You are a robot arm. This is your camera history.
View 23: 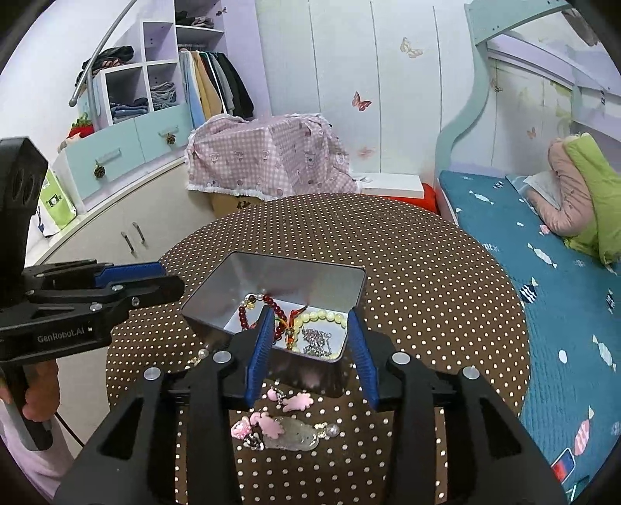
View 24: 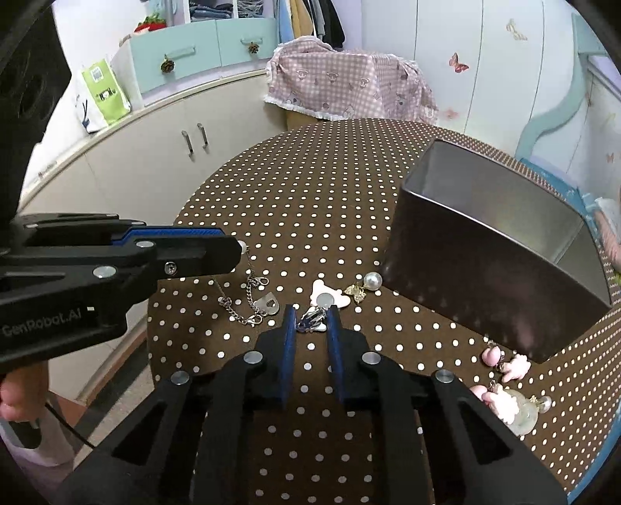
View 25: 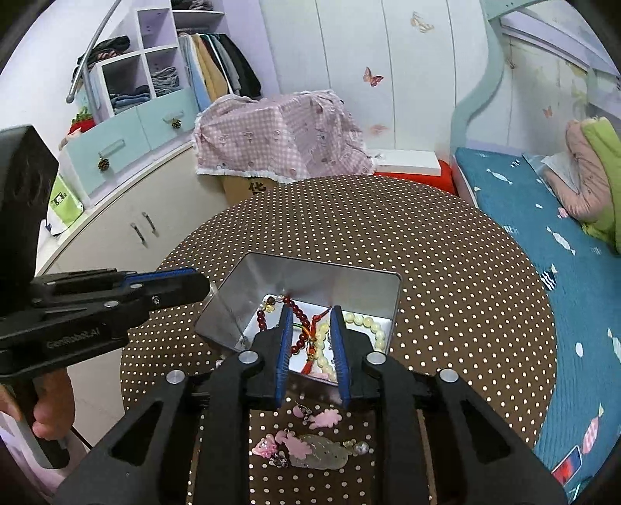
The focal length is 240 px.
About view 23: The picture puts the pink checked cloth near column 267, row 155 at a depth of 900 mm.
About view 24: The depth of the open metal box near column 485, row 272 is 90 mm.
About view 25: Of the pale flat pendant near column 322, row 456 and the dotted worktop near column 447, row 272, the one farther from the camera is the dotted worktop.
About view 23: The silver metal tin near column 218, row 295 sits 229 mm from the camera.
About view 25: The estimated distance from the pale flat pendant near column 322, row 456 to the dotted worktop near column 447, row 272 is 224 mm.
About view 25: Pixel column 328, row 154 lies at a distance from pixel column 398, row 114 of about 551 mm.
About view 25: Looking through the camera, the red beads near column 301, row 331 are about 219 mm away.
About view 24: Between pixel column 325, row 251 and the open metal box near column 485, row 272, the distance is 103 mm.
